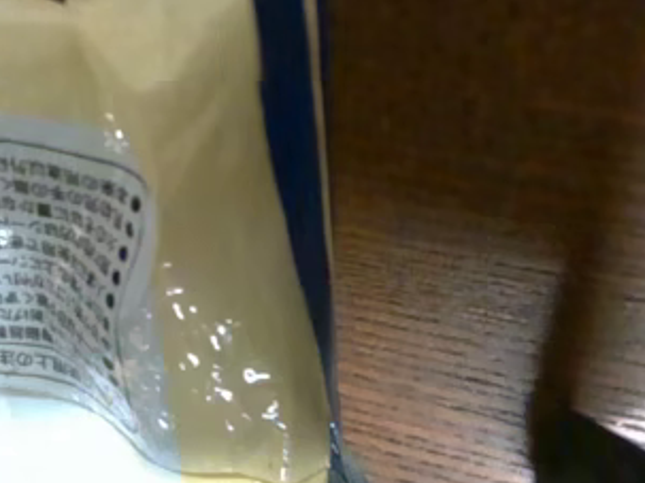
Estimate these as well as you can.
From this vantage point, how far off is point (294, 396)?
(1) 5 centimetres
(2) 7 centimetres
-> 2
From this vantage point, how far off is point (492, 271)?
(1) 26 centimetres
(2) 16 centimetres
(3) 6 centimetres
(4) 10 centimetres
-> 4
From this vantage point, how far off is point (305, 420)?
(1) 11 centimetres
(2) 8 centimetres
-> 2
